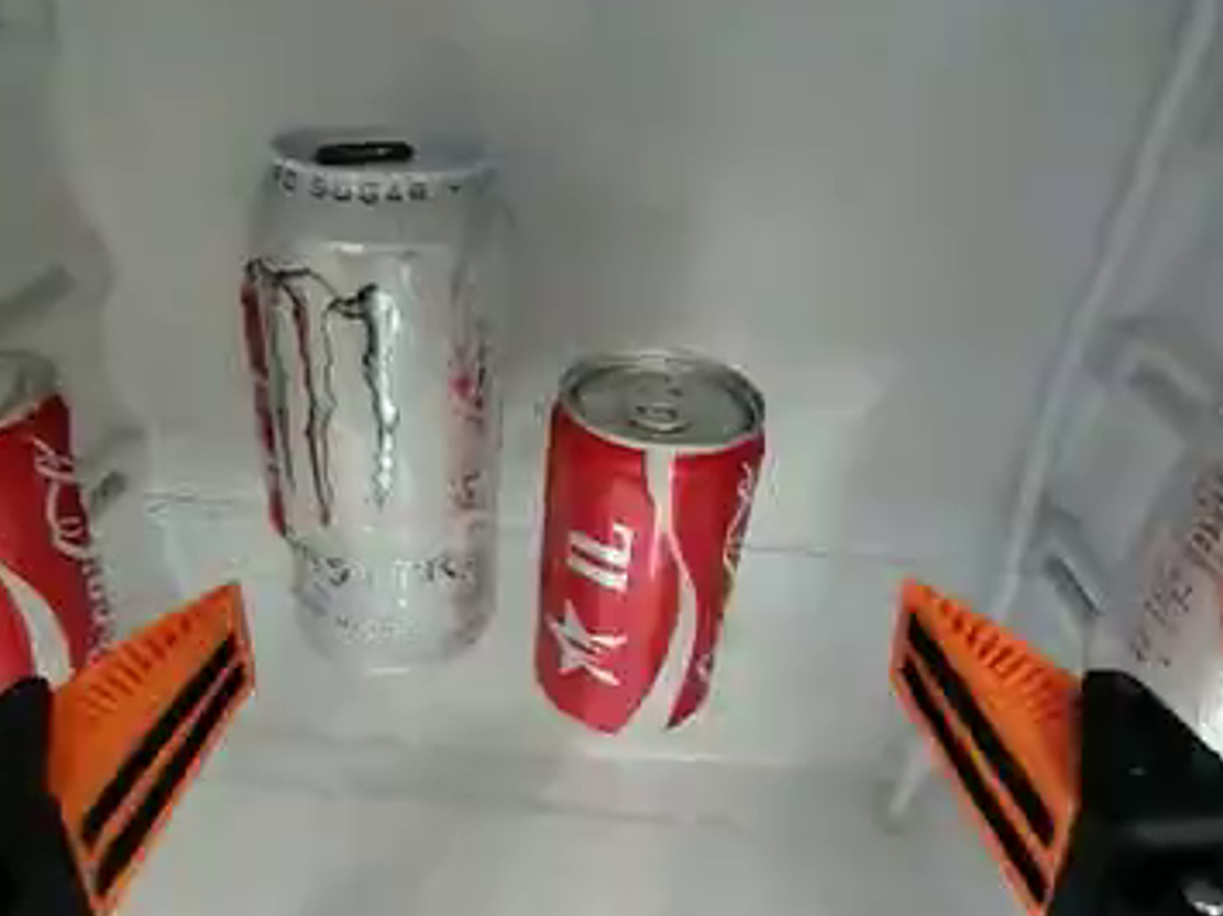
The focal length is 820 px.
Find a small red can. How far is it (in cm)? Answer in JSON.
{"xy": [649, 538], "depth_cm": 20.6}
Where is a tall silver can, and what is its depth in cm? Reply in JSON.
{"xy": [377, 394], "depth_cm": 20.5}
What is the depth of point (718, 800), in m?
0.402
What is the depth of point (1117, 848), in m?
0.110
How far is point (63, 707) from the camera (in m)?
0.130
